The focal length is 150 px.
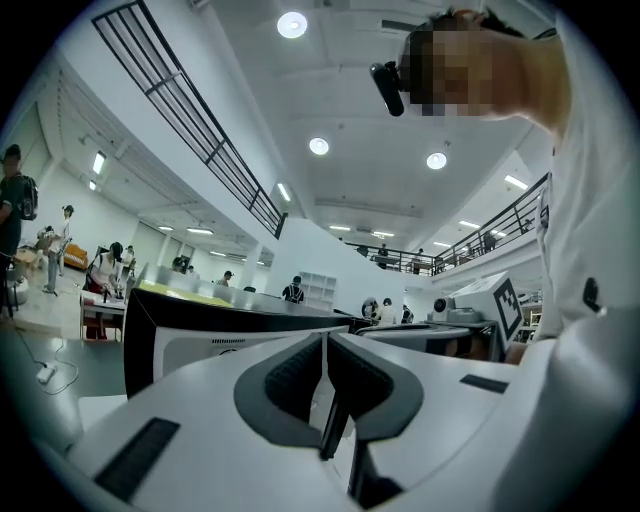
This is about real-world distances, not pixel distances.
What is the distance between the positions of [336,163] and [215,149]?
3316 mm

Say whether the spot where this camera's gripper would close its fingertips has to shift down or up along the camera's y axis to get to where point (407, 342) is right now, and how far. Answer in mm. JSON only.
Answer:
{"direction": "down", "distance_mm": 20}

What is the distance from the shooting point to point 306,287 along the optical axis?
3922mm

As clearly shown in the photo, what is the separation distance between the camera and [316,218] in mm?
6576

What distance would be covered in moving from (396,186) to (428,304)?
14.282ft

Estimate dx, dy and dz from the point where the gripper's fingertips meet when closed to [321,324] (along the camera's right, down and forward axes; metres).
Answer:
(-0.010, 0.062, 0.138)

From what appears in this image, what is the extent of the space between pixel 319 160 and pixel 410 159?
2.667 meters

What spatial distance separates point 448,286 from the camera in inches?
156.46

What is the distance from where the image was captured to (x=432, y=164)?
298.5 cm

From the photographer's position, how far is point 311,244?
441.9 cm

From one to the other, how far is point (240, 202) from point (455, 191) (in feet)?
20.050

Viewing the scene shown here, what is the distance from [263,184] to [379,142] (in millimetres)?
3282

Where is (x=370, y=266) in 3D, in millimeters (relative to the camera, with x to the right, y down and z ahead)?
(1379, 247, 4214)

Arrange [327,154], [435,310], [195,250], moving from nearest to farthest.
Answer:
[435,310], [327,154], [195,250]

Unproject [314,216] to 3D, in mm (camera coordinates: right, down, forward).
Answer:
(-346, -1810, 6429)

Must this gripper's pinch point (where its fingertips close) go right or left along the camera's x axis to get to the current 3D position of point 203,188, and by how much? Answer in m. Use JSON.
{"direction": "left", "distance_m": 1.983}

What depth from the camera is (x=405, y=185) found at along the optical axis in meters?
4.259

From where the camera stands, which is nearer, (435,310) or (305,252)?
(435,310)

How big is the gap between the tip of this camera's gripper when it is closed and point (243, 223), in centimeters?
357.4

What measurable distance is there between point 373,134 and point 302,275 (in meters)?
4.175

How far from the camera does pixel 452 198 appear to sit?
3916 millimetres

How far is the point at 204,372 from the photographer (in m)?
0.048

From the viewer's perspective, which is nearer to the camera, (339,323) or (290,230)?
(339,323)

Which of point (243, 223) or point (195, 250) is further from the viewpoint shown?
point (195, 250)

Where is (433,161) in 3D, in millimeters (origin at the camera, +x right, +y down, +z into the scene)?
(2790, -2432, 2905)

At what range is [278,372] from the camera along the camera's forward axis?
2.41 inches

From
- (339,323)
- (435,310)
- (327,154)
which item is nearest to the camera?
(435,310)
